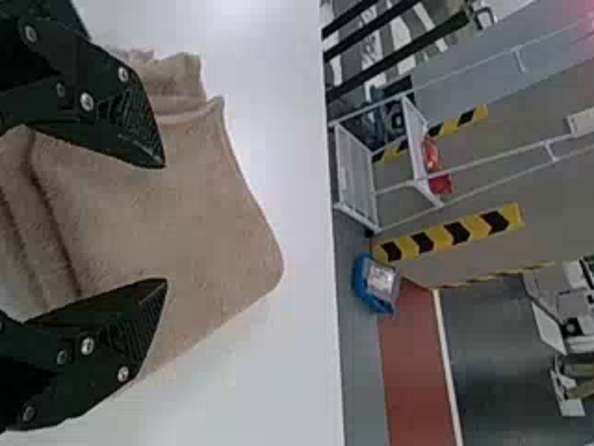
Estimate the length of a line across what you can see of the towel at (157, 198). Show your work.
True size ≈ 18.7 cm
Edges: (25, 290), (231, 147)
Apparent size = sqrt((231 - 25)^2 + (290 - 147)^2) = 251 px
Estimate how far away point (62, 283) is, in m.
0.238
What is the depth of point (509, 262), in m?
2.354
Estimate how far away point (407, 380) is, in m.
2.277
